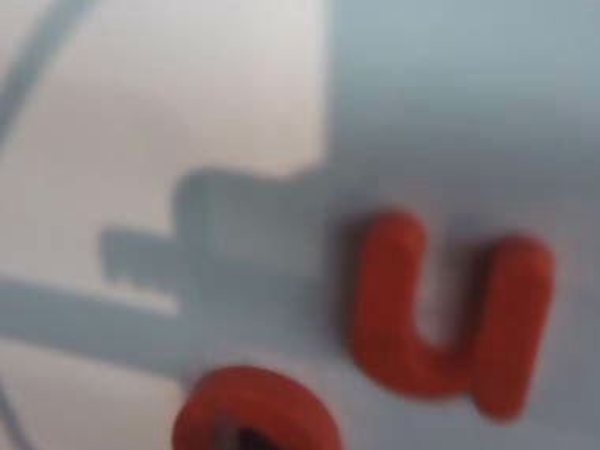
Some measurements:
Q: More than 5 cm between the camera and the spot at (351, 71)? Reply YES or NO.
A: YES.
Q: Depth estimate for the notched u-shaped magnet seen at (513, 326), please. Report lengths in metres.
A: 0.082 m from the camera.
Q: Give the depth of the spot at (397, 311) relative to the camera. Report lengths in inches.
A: Maybe 3.3 in.
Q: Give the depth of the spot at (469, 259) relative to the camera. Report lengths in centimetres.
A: That's 8.3 cm.
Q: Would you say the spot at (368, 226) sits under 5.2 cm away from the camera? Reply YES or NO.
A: NO.
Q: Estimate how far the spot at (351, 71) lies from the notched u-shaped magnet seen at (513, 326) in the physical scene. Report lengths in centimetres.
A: Around 3.4 cm.
